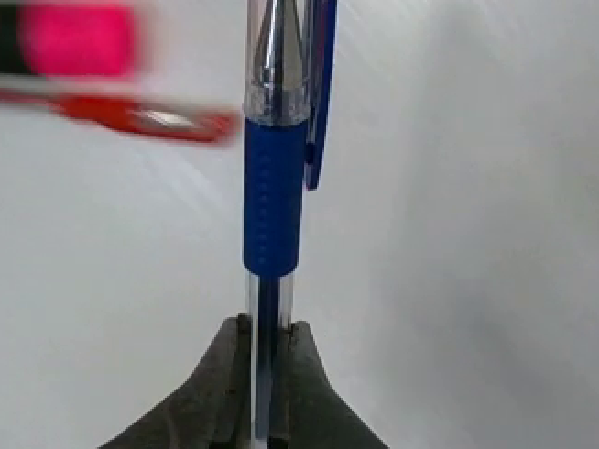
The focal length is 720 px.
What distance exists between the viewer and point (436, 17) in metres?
0.223

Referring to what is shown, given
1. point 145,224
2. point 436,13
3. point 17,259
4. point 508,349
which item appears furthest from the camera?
point 17,259

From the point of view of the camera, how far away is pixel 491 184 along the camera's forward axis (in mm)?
231

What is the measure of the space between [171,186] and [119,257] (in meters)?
0.038

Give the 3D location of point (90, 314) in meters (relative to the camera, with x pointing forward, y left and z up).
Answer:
(0.287, 0.084, -0.036)

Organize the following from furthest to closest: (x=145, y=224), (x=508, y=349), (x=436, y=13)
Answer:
(x=145, y=224) > (x=508, y=349) > (x=436, y=13)

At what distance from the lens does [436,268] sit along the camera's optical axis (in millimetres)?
243

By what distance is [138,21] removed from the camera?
24.9 cm

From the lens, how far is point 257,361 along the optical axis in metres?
0.122

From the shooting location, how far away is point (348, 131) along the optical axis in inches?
9.42

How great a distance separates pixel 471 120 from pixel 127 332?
155 millimetres

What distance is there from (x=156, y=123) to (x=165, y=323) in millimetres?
79

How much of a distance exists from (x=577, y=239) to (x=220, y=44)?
13.3cm

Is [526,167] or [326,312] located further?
[326,312]

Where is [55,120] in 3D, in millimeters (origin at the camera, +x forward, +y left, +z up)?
(268, 91, 39)

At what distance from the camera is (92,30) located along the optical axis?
23.9 centimetres

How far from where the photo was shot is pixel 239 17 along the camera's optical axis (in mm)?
239

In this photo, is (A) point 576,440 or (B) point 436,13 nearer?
(B) point 436,13

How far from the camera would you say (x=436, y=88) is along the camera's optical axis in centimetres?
22.8

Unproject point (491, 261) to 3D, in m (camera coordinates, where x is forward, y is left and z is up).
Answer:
(0.237, -0.063, -0.012)

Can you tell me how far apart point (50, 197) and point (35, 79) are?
0.147 feet

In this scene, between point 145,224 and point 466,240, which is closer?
point 466,240

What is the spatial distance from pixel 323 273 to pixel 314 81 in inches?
5.88
